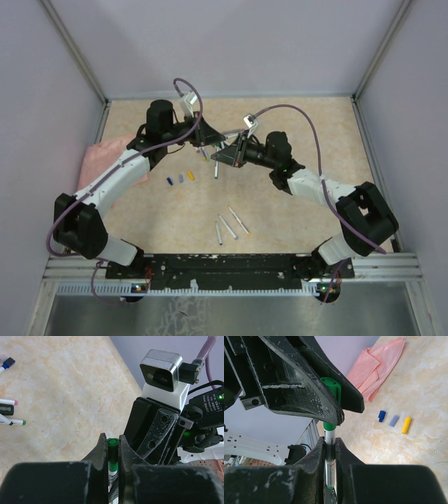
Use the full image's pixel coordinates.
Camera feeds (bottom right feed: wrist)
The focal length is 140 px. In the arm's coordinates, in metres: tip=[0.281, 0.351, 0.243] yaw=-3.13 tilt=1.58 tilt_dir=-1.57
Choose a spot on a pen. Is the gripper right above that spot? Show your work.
Pen: pixel (329, 448)
Where the gripper would land: (332, 439)
Offset right in the picture ~ 0.012 m (as if seen from straight overhead; perspective puts the point's pixel left of the landing spot)
Offset up in the picture ~ -0.020 m
Picture right, in the arm's axes = (cos(yaw), sin(yaw)) = (cos(-3.13), sin(-3.13)) = (-1.000, -0.012)
Picture up, in the arm's axes = (-sin(yaw), cos(yaw)) = (0.012, -1.000)
Move = offset right * picture right + offset up * picture up = 0.012 * (-1.000, -0.012) + (-0.020) * (0.012, -1.000) = (-0.012, 0.020) m
New position = tip + move = (0.281, 0.351) + (-0.012, 0.020) = (0.269, 0.371) m
Length of the move = sqrt((-0.012)**2 + 0.020**2) = 0.023 m
Lined up (within 0.02 m)? 0.023 >= 0.02, so no
